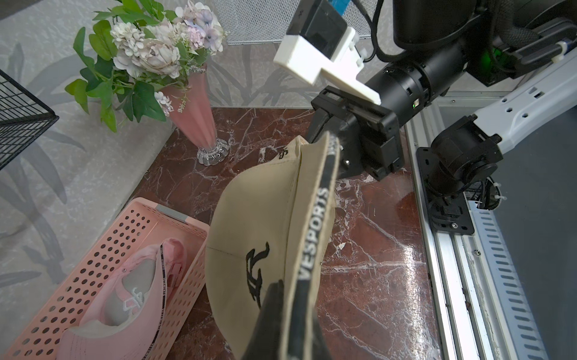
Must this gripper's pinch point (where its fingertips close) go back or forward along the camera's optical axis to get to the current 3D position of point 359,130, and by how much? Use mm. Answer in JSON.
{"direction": "forward", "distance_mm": 90}

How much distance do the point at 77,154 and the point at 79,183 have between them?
0.062 meters

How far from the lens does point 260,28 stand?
0.550 meters

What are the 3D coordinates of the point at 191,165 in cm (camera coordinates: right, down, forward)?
(-27.1, -3.6, 57.5)

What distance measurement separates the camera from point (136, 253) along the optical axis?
0.425 m

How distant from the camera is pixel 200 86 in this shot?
0.421 meters

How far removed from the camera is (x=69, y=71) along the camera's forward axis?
44.0 centimetres

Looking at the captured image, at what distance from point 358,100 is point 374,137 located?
0.037 metres

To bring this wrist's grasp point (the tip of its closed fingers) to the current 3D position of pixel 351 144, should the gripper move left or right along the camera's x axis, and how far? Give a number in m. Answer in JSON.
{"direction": "right", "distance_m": 0.059}

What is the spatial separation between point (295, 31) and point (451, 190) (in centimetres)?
41.6

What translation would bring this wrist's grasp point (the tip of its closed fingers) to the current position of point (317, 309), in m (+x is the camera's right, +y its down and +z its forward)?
(0.051, 0.161, 0.254)

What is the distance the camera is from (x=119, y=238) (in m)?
0.415

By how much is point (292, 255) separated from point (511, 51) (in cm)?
24.5

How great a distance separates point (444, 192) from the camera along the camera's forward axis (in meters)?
0.403

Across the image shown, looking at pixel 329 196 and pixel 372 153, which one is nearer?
pixel 329 196

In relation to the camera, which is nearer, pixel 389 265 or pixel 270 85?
pixel 389 265

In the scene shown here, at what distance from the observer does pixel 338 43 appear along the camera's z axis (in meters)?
0.147

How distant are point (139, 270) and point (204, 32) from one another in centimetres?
43.5

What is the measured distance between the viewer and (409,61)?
0.189 meters

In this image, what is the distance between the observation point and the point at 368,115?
0.171 meters

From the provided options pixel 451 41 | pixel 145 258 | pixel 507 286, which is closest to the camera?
pixel 451 41

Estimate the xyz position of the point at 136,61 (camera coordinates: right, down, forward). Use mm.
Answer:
(-233, -170, 311)

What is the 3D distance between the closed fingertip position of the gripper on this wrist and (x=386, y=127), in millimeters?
134

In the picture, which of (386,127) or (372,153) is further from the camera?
(372,153)

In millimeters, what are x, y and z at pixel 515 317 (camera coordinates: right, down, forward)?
(350, 198, 309)

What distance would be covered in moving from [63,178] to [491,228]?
88.0 cm

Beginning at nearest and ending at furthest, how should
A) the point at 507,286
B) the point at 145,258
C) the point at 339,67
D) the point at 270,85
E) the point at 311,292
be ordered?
the point at 311,292, the point at 339,67, the point at 507,286, the point at 145,258, the point at 270,85
